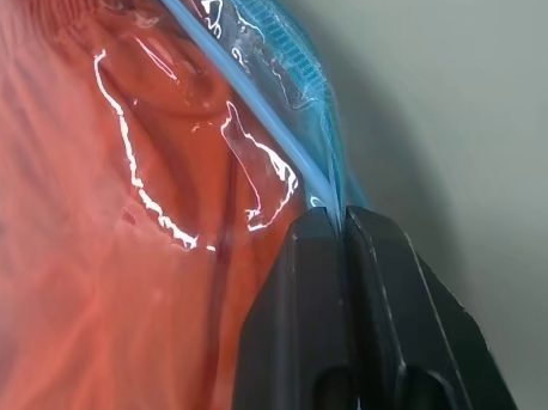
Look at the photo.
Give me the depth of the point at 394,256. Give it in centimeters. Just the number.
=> 7.2
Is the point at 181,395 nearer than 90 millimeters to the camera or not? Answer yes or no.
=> no
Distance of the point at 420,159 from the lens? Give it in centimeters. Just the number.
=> 12.2
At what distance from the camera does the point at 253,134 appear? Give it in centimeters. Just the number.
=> 11.2
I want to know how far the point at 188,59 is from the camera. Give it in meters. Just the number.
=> 0.121
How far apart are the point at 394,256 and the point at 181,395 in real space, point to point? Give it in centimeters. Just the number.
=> 7.5
